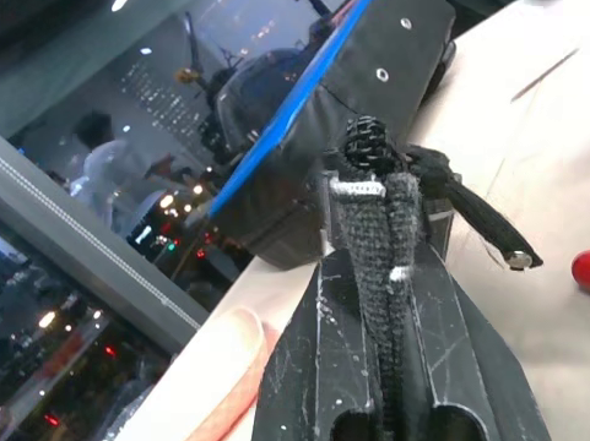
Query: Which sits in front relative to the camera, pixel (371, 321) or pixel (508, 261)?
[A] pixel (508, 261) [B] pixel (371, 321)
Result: B
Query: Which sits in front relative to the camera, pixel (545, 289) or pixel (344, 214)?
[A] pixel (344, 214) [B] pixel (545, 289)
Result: A
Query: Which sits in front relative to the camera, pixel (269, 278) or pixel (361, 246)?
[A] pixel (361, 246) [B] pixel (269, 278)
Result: A
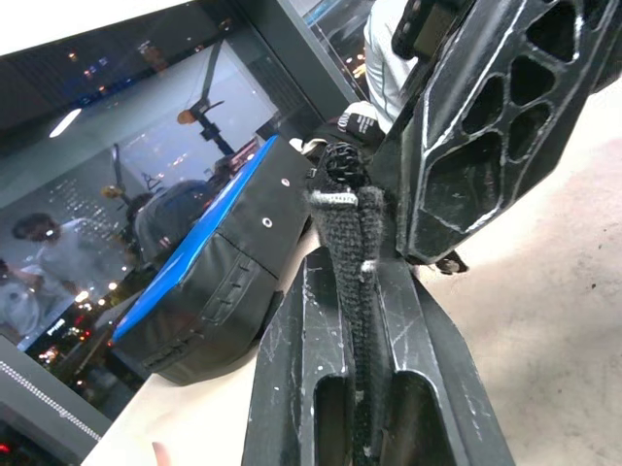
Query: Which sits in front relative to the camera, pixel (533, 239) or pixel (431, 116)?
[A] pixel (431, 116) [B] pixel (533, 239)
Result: A
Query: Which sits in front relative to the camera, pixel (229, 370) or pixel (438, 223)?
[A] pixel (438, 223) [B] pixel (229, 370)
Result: A
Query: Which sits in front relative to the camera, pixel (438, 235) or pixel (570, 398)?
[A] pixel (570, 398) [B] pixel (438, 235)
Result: B
